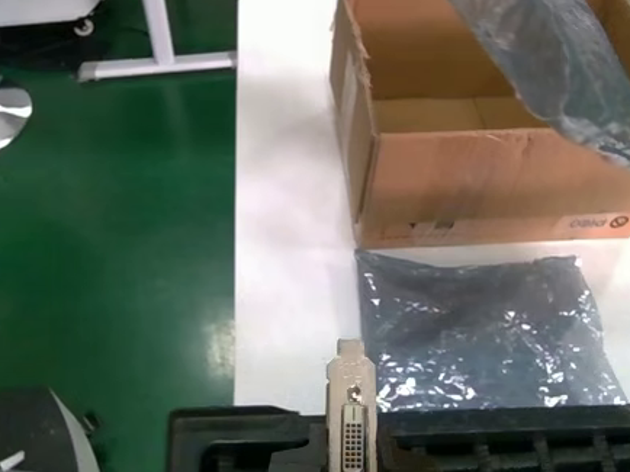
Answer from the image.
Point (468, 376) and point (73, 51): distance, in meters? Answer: 1.807 m
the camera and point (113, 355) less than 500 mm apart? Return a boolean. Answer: false
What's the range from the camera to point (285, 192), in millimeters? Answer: 643 mm
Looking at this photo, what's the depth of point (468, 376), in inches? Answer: 19.2 in
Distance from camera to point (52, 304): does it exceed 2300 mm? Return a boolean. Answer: false
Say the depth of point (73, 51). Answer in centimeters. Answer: 186.1 cm
